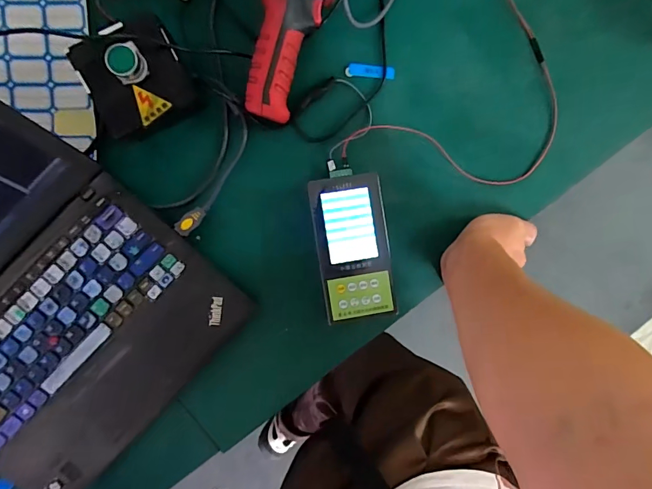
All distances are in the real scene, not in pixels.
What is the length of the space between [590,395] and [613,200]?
136.5 cm

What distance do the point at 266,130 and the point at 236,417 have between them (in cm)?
31.3

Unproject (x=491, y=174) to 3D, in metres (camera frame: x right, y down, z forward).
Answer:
(0.185, -0.077, 0.451)

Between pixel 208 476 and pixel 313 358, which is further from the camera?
pixel 208 476

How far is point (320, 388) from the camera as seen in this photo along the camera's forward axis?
2.785ft

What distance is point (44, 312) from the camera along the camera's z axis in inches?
17.13

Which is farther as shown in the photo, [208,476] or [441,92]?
[208,476]

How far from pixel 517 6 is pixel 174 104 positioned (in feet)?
1.241

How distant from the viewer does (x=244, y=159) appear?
45.1cm

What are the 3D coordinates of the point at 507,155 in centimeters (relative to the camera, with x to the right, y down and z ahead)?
(20.4, -9.9, 45.4)

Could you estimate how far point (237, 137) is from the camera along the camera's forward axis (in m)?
0.450

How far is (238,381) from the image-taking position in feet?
1.506

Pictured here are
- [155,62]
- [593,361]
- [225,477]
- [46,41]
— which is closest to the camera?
[593,361]

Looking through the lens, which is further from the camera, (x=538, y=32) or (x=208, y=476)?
(x=208, y=476)

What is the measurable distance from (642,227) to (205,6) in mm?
1428

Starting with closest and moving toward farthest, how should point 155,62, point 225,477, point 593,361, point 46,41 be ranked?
point 593,361 → point 155,62 → point 46,41 → point 225,477

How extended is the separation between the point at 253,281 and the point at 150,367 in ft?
0.445

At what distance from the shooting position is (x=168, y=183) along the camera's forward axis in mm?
442

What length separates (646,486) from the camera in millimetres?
165

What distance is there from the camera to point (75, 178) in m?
0.418

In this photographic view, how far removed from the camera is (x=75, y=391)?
1.456 feet

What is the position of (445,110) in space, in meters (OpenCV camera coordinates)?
(0.132, -0.147, 0.450)

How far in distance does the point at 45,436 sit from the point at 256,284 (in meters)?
0.263
